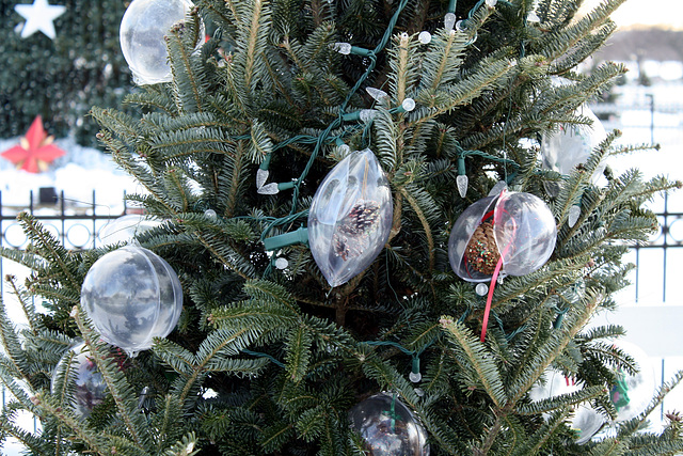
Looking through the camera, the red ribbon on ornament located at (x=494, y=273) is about 0.78 m away.
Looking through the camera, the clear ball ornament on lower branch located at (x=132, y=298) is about 0.78 m away.
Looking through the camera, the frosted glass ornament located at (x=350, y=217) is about 0.72 m away.
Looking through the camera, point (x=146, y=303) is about 0.78 m away.
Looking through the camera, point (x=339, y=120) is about 0.82 m away.
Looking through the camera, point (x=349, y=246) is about 0.73 m away.
